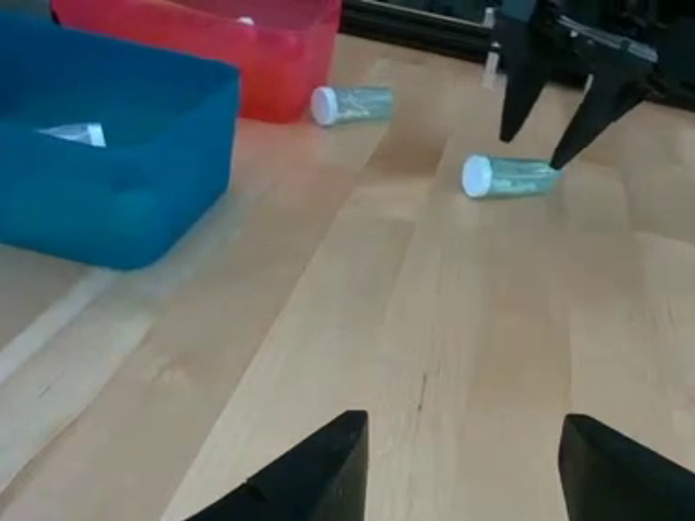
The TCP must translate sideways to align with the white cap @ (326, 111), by 8 cm to the left.
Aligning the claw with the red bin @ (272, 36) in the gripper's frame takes 11 cm to the left and 11 cm up.
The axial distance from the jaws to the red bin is 36 cm.
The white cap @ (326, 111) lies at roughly 45 cm from the camera.
